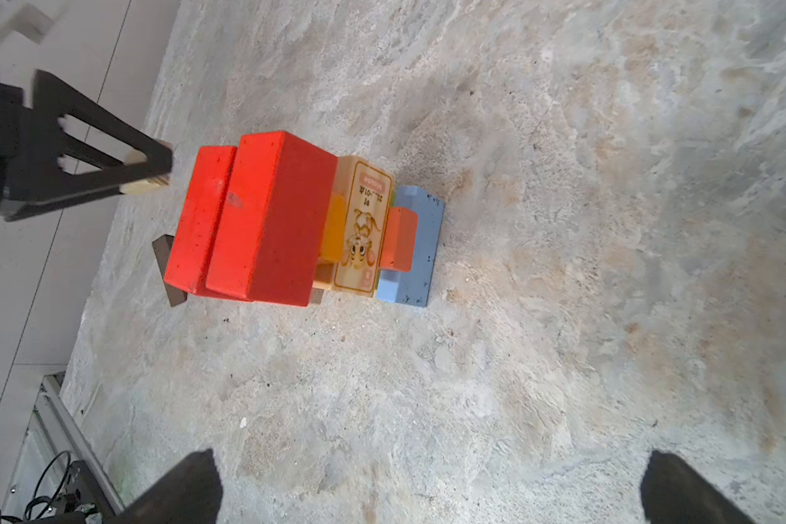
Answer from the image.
- the printed cartoon label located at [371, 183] horizontal side vs hand: left
- the printed cartoon label up/down offset (gripper frame): up 1 cm
- the blue block located at [401, 288] distance from fingertips: 14 cm
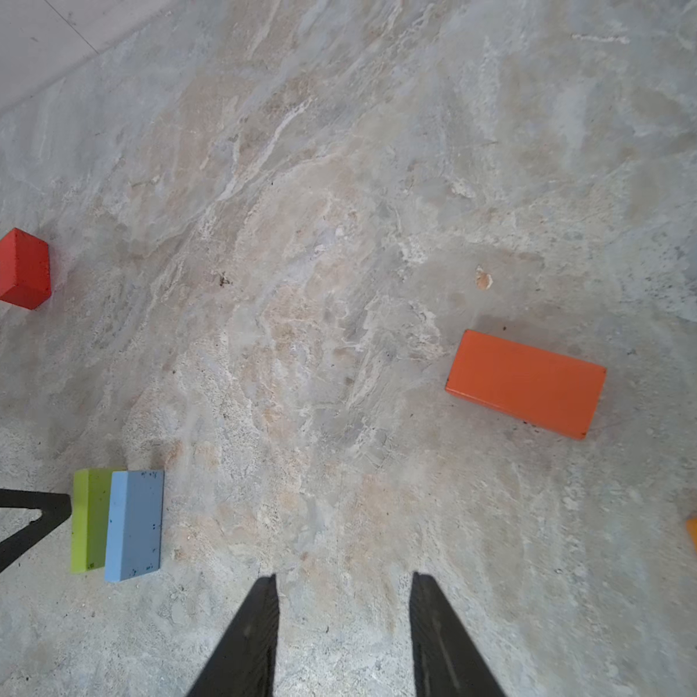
- the light blue rectangular wood block located at [136, 487] horizontal side vs hand: left
- the red block located at [24, 288] distance from fingertips: 40 cm
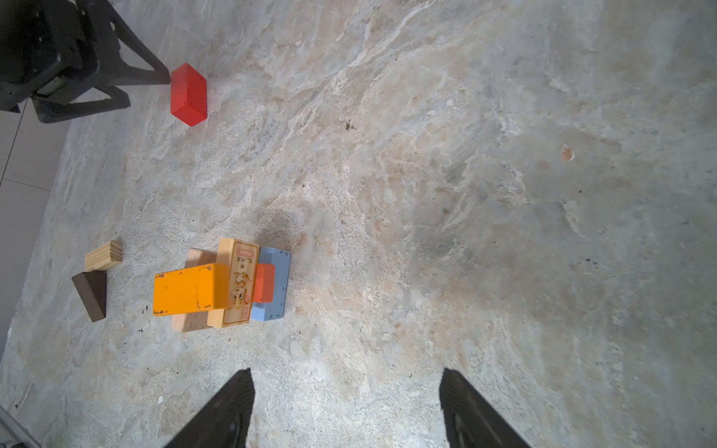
- the orange painted block located at [265, 269] horizontal side vs hand: left
- the red block located at [188, 81] distance from fingertips: 38 cm
